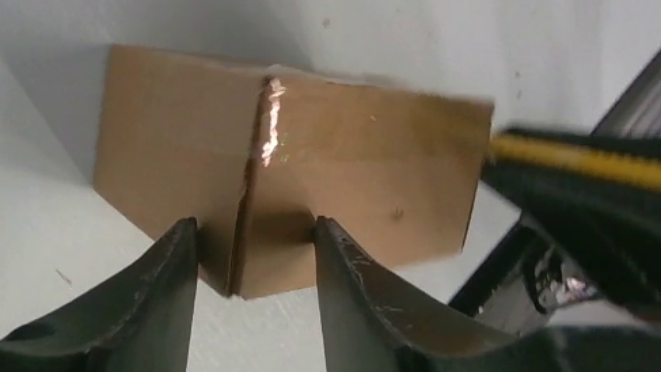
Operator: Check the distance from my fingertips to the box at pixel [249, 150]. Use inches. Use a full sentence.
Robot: Measured from the fingertips, the box is 0.9 in away.
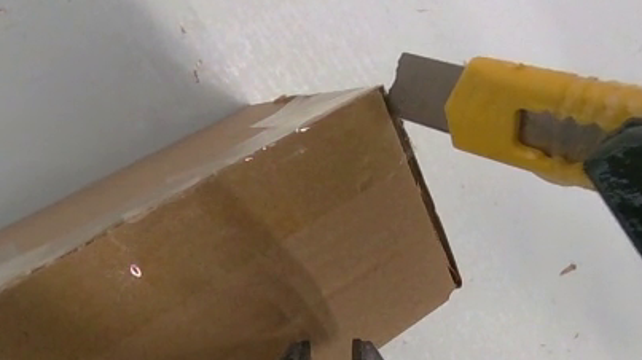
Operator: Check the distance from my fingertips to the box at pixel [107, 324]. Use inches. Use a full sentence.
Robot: Measured from the fingertips, the box is 2.0 in away.
